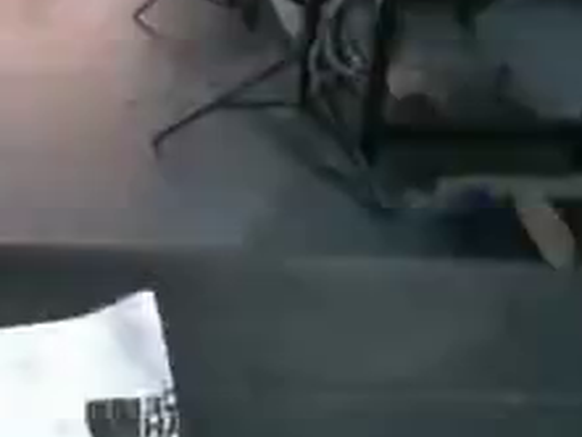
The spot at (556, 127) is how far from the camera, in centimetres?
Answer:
approximately 234.1 cm
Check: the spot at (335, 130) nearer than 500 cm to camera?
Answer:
yes
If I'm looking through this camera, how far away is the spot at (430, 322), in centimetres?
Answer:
approximately 30.0 cm
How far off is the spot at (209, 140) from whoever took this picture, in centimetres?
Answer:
approximately 230.5 cm
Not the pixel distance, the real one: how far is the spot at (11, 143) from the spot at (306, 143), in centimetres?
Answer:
approximately 77.7 cm
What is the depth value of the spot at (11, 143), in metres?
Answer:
approximately 2.252 m
